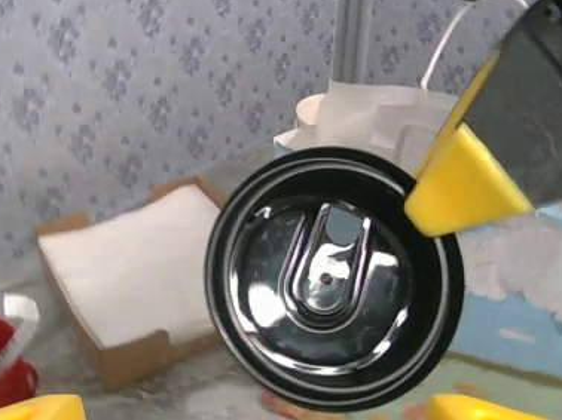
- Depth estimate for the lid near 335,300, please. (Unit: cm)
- 21 cm.
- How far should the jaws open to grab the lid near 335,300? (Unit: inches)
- 3 in.
